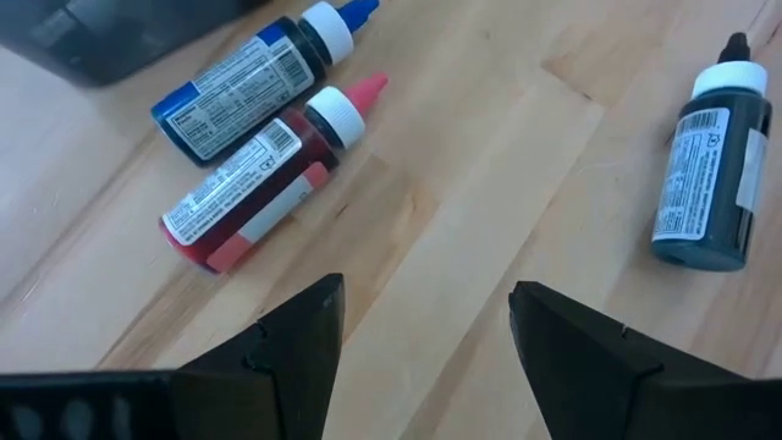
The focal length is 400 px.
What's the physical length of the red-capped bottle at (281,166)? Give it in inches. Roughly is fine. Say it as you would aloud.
Five inches.
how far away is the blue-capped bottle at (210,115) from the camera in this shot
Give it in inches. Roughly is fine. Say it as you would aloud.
Seven inches.
